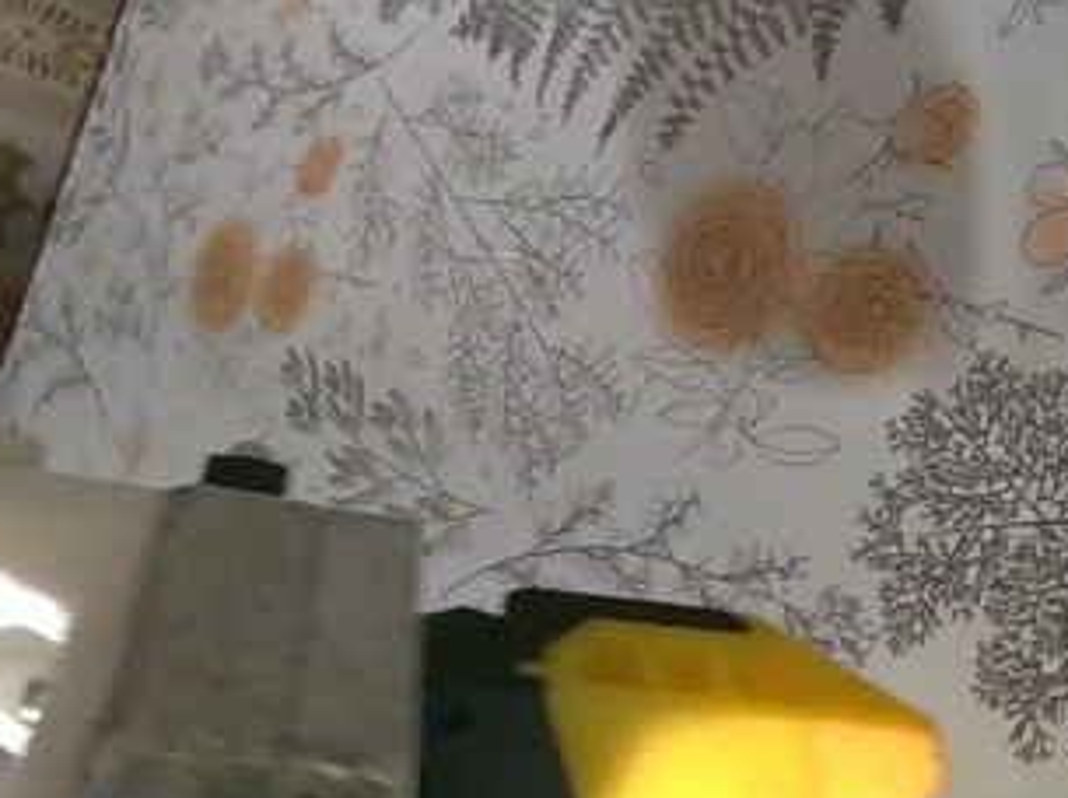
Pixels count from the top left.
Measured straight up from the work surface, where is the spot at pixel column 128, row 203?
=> It's 0 mm up.
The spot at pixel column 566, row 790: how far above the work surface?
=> It's 75 mm up.
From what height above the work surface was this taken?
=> The camera is at 221 mm.
